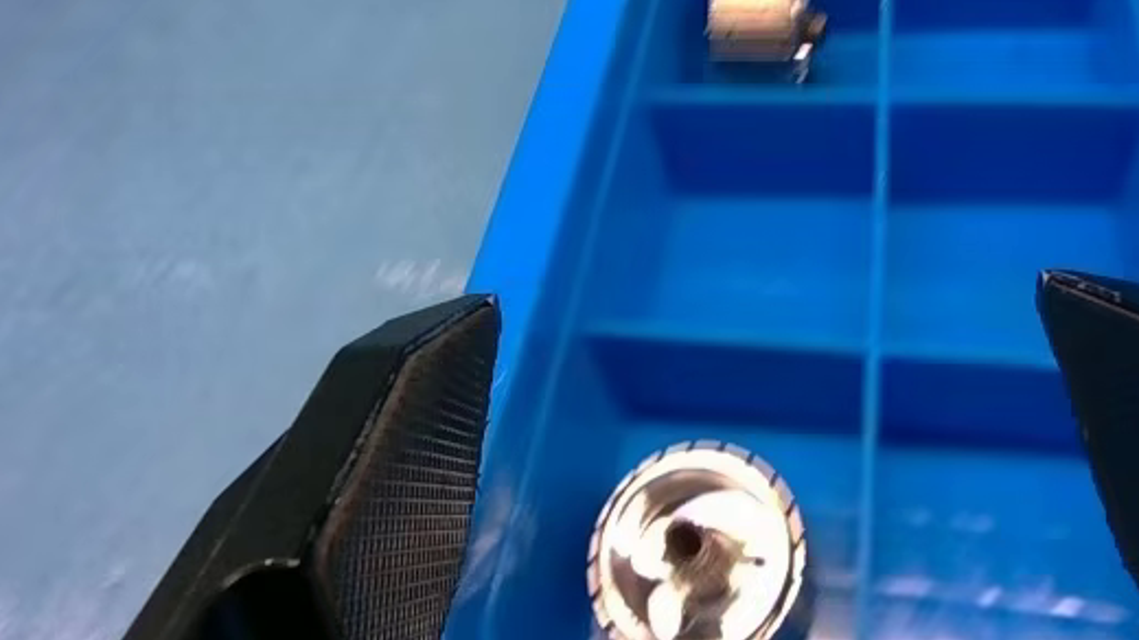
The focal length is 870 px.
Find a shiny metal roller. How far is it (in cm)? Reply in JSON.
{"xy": [697, 549], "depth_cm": 14.3}
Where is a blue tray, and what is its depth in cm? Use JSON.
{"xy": [1019, 44], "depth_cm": 22.0}
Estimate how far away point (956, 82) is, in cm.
21.8
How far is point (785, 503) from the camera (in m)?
0.144
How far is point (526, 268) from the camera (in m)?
0.145
